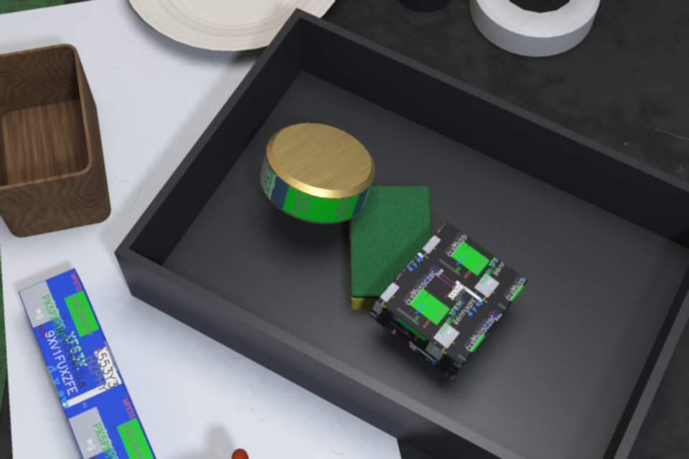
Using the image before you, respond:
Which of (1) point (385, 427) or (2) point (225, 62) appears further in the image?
(2) point (225, 62)

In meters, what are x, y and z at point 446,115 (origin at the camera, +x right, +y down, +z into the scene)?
(0.084, -0.094, 0.862)

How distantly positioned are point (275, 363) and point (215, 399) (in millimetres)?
54

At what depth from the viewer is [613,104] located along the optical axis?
35.79 inches

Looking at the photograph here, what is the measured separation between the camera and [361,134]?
88.7 cm

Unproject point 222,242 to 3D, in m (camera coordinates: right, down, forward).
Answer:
(-0.098, 0.010, 0.837)

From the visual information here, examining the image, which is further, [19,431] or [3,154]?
[3,154]

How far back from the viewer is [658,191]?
0.80 metres

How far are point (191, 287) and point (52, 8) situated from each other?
36.1 centimetres

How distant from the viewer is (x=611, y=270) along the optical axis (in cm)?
82.9

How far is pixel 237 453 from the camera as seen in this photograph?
2.218ft

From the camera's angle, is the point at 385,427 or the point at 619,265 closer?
the point at 385,427

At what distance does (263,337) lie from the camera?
28.88 inches

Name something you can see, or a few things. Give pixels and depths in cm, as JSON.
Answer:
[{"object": "box", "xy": [448, 299], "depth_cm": 75.5}, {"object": "can", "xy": [316, 173], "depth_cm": 77.6}]

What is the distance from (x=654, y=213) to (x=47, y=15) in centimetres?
56.1

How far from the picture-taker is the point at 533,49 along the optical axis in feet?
3.01

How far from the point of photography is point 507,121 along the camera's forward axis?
2.708 ft

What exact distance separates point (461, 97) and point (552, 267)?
15.4 cm
